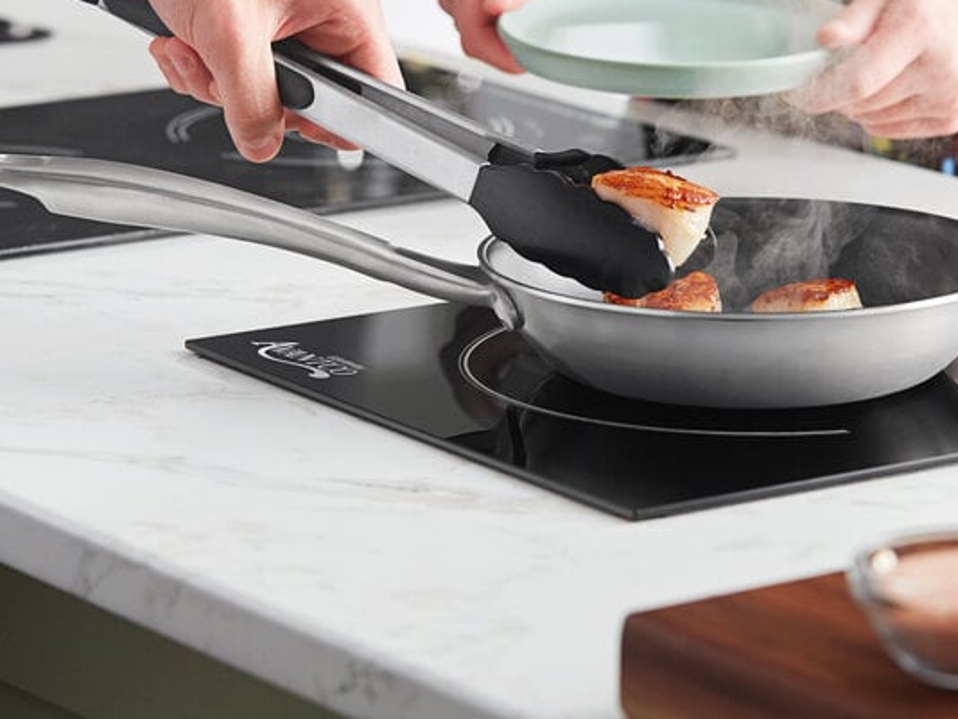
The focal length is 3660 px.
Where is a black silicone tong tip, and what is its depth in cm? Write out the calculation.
Location: (571, 230)
Edges: (478, 180), (671, 280)
Size in pixels = sqrt((671 - 478)^2 + (280 - 180)^2) = 217 px
True size: about 9.9 cm
Distance from the camera = focal length * true size / size in pixels = 3660 * 9.9 / 217 = 167.0 cm
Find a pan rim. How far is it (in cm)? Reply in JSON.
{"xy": [741, 314], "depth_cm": 158.5}
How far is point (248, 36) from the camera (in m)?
1.761
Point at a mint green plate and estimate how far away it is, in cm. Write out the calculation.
Location: (673, 38)
Edges: (501, 34), (827, 52)
Size in pixels = sqrt((827 - 501)^2 + (52 - 34)^2) = 326 px
True size: about 17.5 cm
Distance from the camera = focal length * true size / size in pixels = 3660 * 17.5 / 326 = 196.5 cm
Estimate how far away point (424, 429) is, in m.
1.607
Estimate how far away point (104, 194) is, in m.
1.722
